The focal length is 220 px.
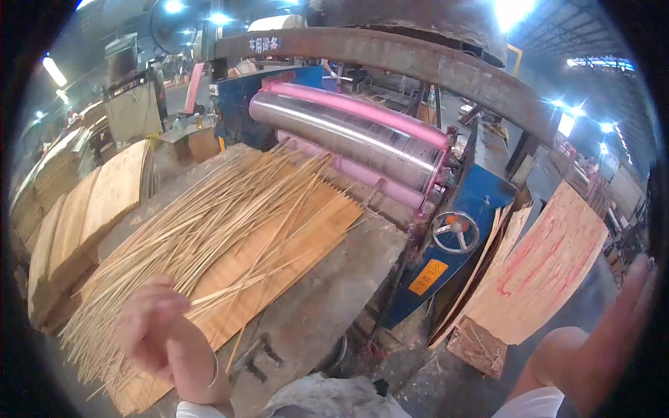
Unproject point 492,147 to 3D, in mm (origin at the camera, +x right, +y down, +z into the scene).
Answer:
(620, -246, 664)

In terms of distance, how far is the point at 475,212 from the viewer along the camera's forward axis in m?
0.545

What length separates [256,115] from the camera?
1.245 m

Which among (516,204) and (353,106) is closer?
(516,204)

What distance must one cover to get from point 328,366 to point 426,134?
1.018m

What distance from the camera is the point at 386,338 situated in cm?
130.7

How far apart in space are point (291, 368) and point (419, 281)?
0.685m

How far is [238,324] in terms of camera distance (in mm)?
519

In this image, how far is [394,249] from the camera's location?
2.683 ft

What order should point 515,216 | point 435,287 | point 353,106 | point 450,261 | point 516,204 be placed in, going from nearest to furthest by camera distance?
point 515,216 < point 516,204 < point 450,261 < point 435,287 < point 353,106

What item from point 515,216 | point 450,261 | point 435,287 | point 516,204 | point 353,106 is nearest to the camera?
point 515,216

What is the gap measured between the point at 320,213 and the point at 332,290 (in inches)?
11.56

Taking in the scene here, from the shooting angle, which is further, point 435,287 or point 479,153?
point 435,287

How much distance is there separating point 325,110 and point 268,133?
717 mm

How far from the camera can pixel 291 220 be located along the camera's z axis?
774 millimetres

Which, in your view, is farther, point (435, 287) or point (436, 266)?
point (435, 287)

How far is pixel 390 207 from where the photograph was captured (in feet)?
4.756

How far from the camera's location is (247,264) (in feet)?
2.146

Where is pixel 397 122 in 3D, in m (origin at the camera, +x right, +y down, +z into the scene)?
(0.272, -0.389, 0.881)

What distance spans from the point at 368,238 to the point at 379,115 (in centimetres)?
56.8

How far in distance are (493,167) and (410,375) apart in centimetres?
146.2

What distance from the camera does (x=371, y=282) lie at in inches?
28.19

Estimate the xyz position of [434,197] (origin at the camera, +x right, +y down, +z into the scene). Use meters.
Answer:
(0.590, -0.075, 1.199)
